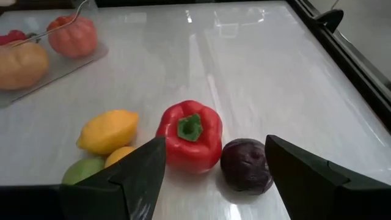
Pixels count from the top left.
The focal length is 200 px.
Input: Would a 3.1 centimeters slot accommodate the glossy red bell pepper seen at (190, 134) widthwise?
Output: No
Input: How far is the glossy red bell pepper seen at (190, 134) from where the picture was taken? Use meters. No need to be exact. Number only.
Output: 0.21
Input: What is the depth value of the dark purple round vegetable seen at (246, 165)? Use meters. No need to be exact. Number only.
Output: 0.21
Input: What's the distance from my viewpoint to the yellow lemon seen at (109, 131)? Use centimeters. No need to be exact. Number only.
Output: 23
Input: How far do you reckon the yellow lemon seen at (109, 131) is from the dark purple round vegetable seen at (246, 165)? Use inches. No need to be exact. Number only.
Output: 6
